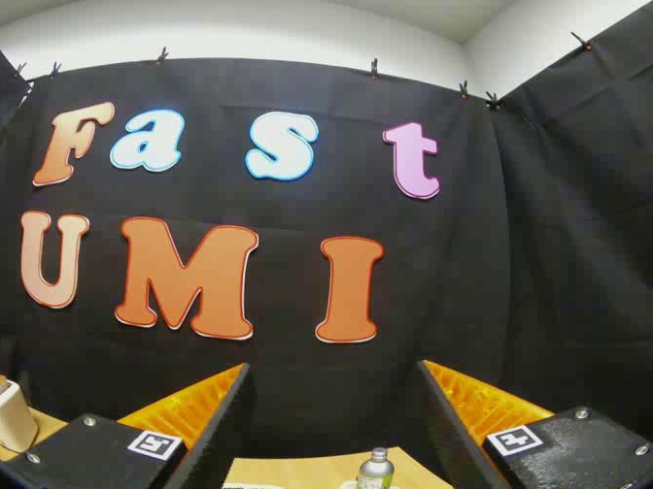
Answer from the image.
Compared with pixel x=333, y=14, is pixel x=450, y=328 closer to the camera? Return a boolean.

True

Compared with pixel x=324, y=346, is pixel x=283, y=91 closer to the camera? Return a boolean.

False

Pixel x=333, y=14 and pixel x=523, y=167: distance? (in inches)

About 57.3 in

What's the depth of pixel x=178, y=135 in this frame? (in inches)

About 30.9 in

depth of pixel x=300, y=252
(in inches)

About 30.9 in

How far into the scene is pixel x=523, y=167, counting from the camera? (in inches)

About 33.6 in

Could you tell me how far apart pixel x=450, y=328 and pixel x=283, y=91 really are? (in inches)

About 37.9 in

